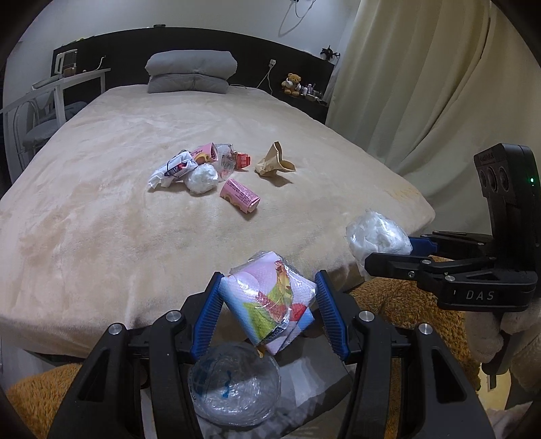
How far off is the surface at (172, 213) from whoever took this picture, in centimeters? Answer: 30.2 cm, roughly.
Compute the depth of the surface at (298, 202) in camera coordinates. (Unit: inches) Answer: Approximately 16.1 in.
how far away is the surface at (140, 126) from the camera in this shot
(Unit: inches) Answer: It's 20.9 in away.
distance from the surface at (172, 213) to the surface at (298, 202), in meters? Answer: Straight line: 0.237 m.
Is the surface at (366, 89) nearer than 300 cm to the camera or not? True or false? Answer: true
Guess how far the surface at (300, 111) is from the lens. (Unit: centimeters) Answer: It's 121.3 cm away.
